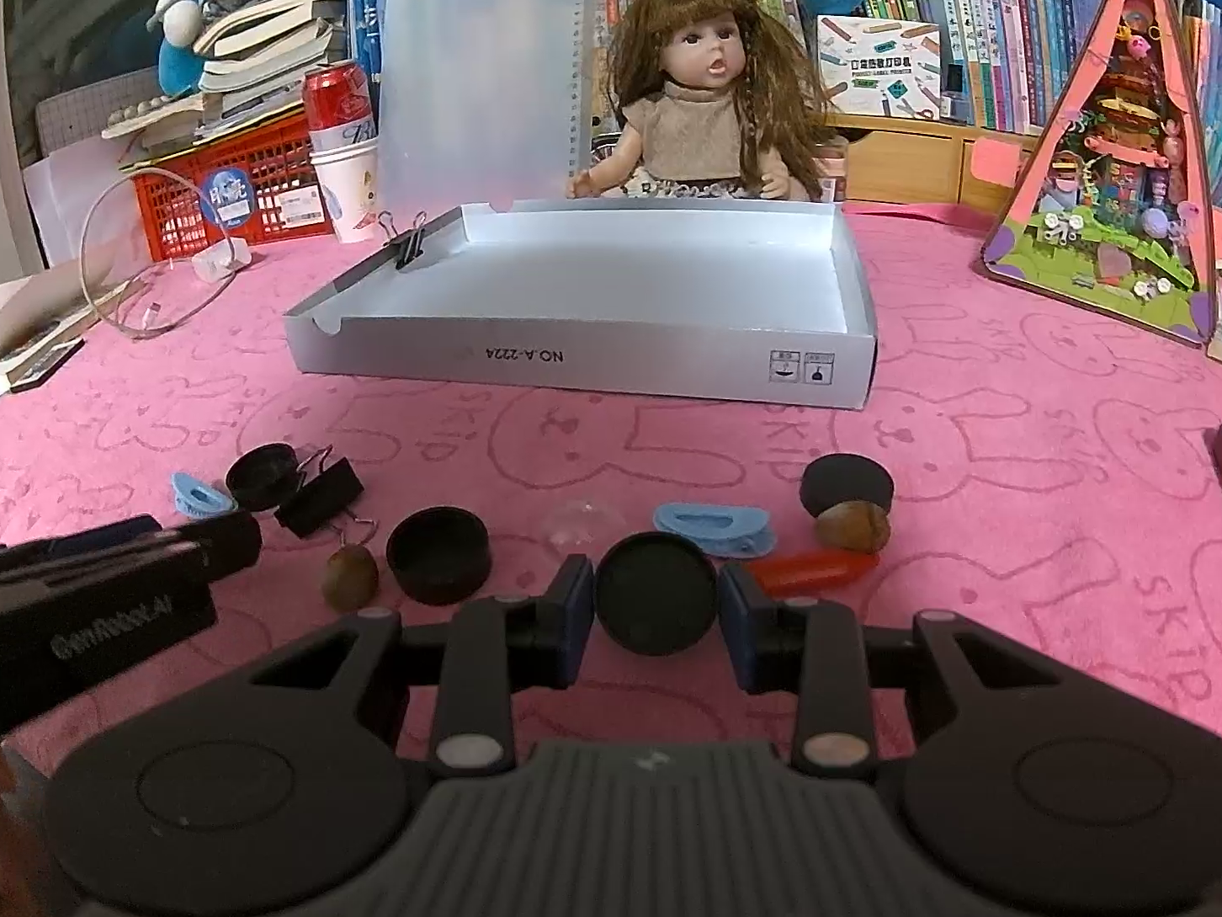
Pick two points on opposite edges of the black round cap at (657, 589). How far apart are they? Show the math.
Real size ≈ 2.7 cm
Endpoints: (657, 531), (657, 656)
Size in the image = 656 - 531 = 125 px
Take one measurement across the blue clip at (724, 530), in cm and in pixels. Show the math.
Real size ≈ 3.8 cm
Endpoints: (655, 526), (774, 534)
Size in the image = √((774 - 655)² + (534 - 526)²) = 119 px
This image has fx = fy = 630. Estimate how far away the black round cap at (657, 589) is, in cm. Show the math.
Depth = focal length · real size / size in the image = 630 · 2.7 / 125 = 13.6 cm
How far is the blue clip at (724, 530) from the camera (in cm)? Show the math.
Depth = focal length · real size / size in the image = 630 · 3.8 / 119 = 20.1 cm
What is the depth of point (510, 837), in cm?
4.4
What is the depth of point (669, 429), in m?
0.26
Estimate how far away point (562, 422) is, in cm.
26.2
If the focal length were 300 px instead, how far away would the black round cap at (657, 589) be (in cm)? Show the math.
Depth = focal length · real size / size in the image = 300 · 2.7 / 125 = 6.5 cm
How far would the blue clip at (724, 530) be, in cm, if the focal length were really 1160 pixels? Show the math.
Depth = focal length · real size / size in the image = 1160 · 3.8 / 119 = 37.0 cm
